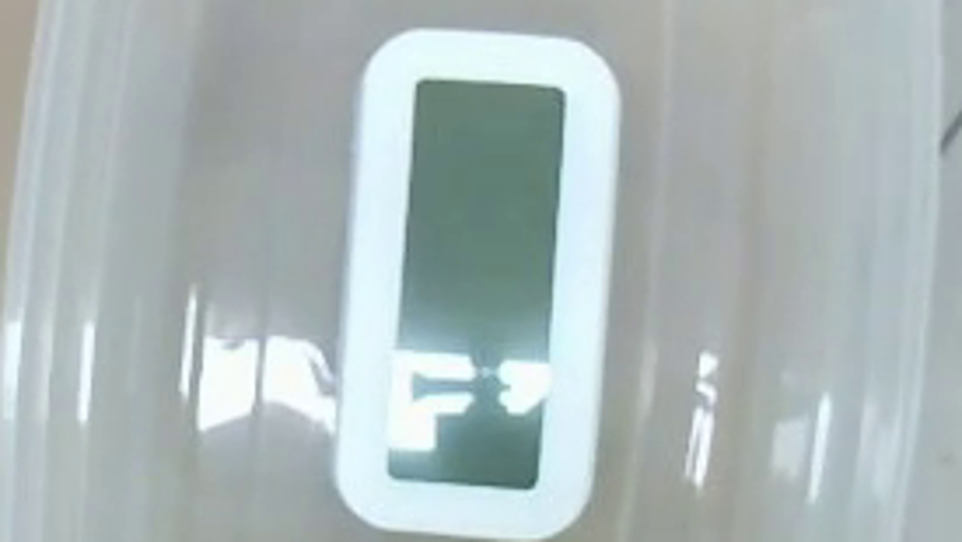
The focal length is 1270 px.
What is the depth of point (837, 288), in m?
0.315
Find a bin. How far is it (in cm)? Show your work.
Location: (830, 253)
Edges: (3, 282), (918, 384)
Size in the image = √((918 − 3)² + (384 − 282)²) = 921 px
Real size ≈ 21.6 cm
Depth = focal length × real size / size in the image = 1270 × 21.6 / 921 = 29.8 cm
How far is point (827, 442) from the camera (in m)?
0.320
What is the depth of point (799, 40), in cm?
35.4
